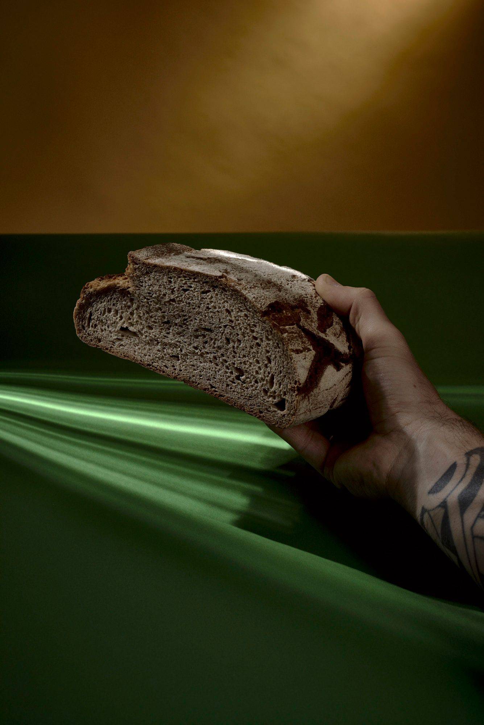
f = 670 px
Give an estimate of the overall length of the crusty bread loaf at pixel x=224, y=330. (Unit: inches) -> Probably 6.9 inches.
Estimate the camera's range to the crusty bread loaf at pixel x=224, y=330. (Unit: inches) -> The camera is 16.2 inches from the crusty bread loaf at pixel x=224, y=330.
